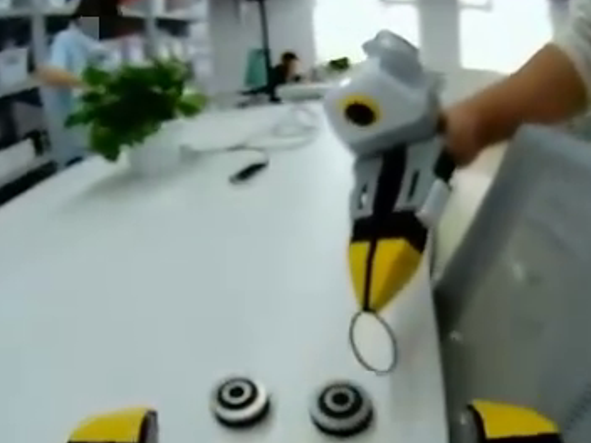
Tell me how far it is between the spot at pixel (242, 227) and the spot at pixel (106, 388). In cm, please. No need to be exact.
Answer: My estimate is 31 cm.
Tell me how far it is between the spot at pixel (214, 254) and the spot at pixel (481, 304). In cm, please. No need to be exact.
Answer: My estimate is 32 cm.
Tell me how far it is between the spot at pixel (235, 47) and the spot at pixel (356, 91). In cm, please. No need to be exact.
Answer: My estimate is 512 cm.
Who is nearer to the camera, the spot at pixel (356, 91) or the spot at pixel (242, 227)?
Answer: the spot at pixel (356, 91)
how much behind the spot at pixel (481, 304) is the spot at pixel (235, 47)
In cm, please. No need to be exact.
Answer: I'd say 438 cm.
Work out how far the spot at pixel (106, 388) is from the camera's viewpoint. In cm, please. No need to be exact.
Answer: It's 26 cm away.
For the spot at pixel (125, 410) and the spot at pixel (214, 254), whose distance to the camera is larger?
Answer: That would be the spot at pixel (214, 254).
